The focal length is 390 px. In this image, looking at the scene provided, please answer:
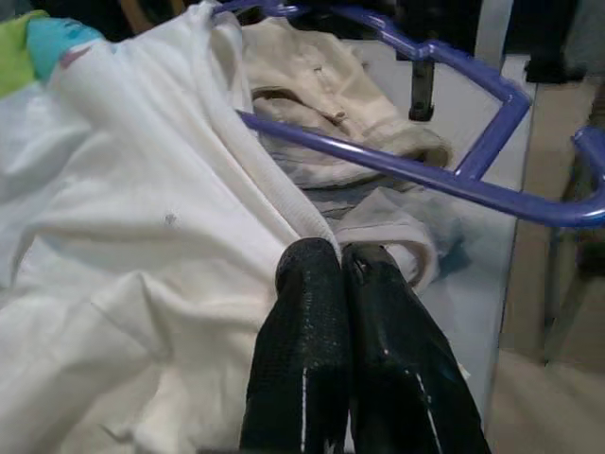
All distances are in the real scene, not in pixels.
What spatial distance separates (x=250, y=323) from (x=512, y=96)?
0.101 m

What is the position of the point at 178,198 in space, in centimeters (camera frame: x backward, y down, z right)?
(-12.6, -1.0, -4.1)

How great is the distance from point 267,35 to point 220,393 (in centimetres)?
40.2

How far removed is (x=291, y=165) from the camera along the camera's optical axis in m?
0.312

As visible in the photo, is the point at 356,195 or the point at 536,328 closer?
the point at 356,195

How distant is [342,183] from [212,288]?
209 mm

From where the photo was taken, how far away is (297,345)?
0.061 m

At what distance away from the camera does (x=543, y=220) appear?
8.9 cm

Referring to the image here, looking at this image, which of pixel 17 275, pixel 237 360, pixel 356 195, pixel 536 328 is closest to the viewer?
pixel 237 360

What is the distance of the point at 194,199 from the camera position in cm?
12.3

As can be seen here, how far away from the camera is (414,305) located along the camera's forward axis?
0.069 meters

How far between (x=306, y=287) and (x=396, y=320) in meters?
0.017

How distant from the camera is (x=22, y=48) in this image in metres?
0.229

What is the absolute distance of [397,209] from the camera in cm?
25.0

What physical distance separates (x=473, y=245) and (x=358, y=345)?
0.229 metres

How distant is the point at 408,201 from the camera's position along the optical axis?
26.2 centimetres

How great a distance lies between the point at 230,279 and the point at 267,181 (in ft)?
0.101

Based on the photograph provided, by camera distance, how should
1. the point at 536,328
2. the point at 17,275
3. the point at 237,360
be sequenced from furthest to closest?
the point at 536,328
the point at 17,275
the point at 237,360

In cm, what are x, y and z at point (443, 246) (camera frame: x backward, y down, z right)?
(-25.5, 1.2, 9.3)

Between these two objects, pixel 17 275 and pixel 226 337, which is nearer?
pixel 226 337

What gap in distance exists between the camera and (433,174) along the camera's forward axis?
0.103 metres

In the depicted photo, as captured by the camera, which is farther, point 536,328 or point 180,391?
point 536,328

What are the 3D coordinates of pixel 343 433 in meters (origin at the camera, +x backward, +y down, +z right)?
(-0.061, 0.033, 0.006)
